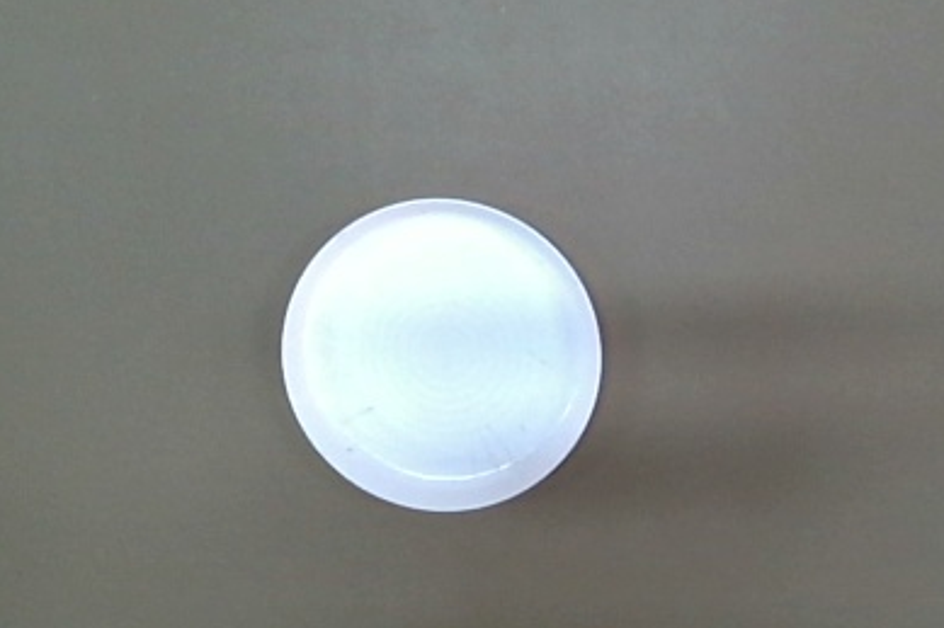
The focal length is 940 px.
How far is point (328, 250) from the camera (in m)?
0.53
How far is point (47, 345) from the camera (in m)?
0.56
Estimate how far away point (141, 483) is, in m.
0.57
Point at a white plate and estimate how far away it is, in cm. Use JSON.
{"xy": [440, 340], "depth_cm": 55.8}
